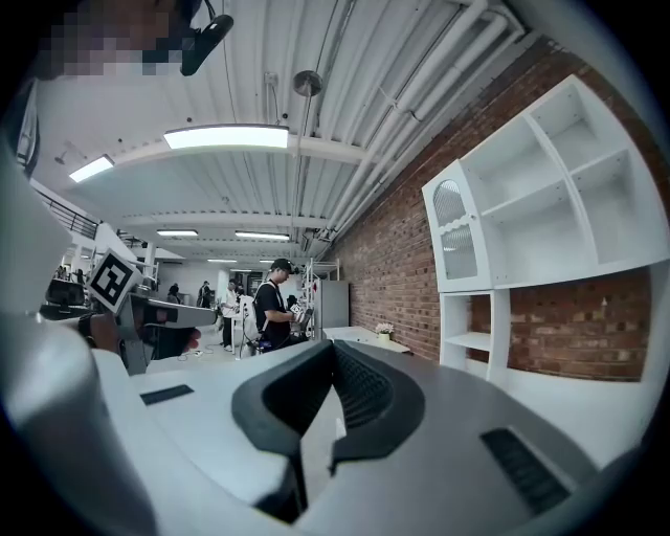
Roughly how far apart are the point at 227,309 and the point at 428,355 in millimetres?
3617

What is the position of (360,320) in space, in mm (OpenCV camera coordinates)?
(408, 872, 2402)

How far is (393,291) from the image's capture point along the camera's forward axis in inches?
64.59

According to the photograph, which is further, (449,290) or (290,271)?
(290,271)

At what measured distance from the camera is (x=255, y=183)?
7.017ft

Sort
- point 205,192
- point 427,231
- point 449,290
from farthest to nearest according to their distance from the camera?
point 205,192 → point 427,231 → point 449,290

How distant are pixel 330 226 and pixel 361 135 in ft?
5.36

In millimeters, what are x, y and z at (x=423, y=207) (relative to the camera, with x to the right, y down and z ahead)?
(769, -506, 1217)

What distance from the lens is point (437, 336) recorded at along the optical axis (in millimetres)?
1035

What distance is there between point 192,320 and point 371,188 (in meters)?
2.07

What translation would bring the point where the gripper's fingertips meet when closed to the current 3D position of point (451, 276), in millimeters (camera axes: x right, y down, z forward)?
(584, 1, 566)

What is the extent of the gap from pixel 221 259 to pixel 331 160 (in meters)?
4.46

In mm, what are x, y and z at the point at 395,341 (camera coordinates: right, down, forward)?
(644, 811, 1527)

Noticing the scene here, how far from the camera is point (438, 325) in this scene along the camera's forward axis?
1.04 m

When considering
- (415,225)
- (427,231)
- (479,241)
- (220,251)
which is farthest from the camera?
(220,251)

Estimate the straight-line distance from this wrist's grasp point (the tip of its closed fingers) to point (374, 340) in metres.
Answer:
1.73

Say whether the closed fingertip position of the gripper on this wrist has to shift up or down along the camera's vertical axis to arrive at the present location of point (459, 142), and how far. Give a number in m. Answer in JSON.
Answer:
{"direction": "up", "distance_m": 0.943}

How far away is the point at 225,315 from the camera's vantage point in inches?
112.06

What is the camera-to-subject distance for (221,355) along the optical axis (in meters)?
2.38

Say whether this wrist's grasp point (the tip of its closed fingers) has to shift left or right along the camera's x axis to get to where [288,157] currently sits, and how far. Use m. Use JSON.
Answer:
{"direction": "left", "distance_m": 0.576}

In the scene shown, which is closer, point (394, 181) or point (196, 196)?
point (394, 181)

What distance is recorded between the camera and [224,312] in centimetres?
294.8

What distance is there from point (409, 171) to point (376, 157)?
396 mm

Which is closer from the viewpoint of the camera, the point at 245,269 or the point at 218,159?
the point at 218,159

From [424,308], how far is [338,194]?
2.18 meters

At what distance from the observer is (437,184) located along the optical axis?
0.73 metres

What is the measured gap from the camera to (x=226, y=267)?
448.0 cm
